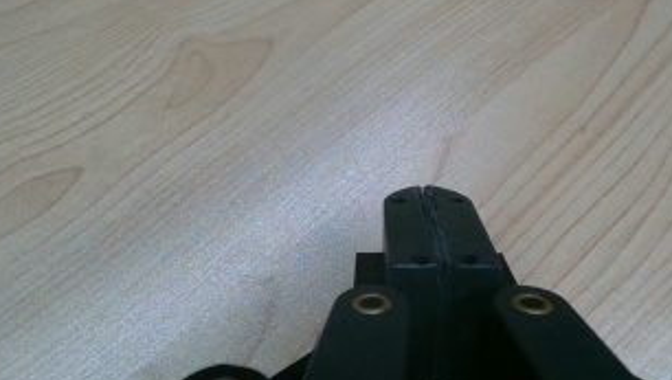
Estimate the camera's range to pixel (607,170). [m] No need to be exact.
0.14 m

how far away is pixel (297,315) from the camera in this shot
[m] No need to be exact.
0.12 m

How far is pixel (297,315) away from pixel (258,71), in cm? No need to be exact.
8 cm

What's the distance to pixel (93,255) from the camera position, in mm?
124 mm

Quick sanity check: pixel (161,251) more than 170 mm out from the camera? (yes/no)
no

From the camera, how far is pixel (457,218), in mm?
92 mm

